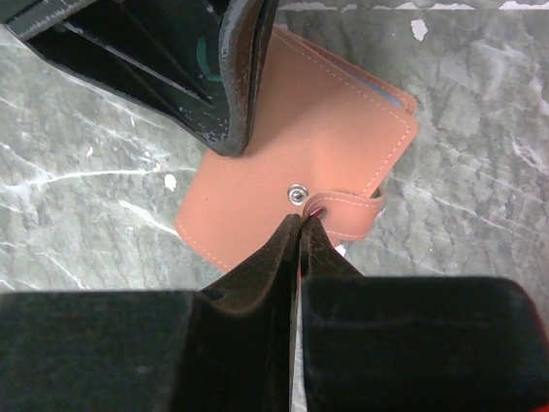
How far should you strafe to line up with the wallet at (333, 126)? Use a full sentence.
With respect to the gripper tips, the lateral displacement of the wallet at (333, 126) is 0.9 cm right.
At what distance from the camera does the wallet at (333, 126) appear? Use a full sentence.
The wallet at (333, 126) sits 15.3 cm from the camera.
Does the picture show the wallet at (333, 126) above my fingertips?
Yes.
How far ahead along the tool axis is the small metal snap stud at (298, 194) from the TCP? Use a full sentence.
Projected onto the approach axis, the distance from the fingertips to the small metal snap stud at (298, 194) comes to 1.4 cm.
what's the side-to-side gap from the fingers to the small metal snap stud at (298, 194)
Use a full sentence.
The arm's lateral step to align the jaws with the small metal snap stud at (298, 194) is 0.5 cm left.
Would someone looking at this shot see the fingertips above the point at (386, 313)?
Yes.
